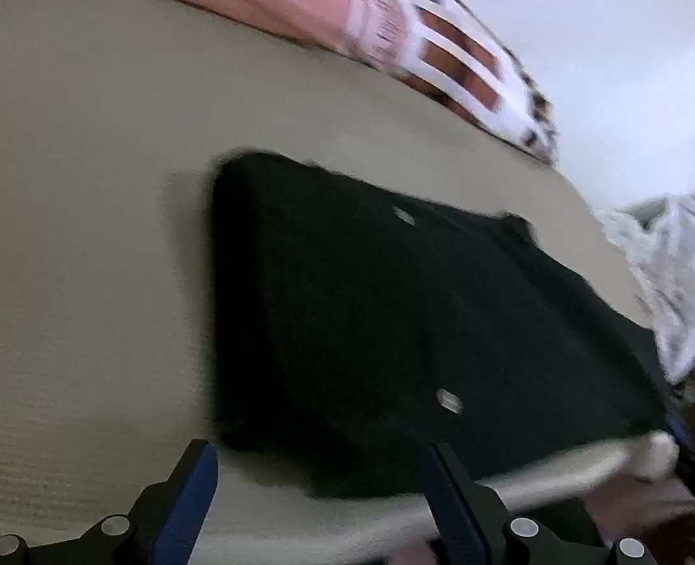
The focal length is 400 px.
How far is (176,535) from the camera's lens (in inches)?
2.69

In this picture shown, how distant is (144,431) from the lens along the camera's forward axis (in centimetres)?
13.6

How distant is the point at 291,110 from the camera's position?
0.32 m

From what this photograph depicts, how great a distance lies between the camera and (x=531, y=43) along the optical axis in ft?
2.07

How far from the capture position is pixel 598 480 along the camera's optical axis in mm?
286

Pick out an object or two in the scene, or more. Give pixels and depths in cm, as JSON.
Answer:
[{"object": "black pants", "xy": [381, 307], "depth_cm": 19.4}]

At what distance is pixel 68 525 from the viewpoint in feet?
0.32

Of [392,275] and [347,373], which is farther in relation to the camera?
[392,275]

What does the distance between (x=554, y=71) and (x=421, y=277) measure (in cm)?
76.7

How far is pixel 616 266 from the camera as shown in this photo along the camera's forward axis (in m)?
0.73

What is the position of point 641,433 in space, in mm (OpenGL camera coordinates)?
(358, -161, -351)

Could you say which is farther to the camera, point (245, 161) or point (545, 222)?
point (545, 222)

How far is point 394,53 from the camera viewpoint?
0.44 m

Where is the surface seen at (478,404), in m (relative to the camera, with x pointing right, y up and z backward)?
(0.073, -0.065, -0.201)

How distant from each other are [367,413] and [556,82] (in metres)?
0.88

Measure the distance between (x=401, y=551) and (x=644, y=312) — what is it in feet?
3.24

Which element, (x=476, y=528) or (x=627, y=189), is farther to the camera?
(x=627, y=189)

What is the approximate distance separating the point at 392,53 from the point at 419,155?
0.16m
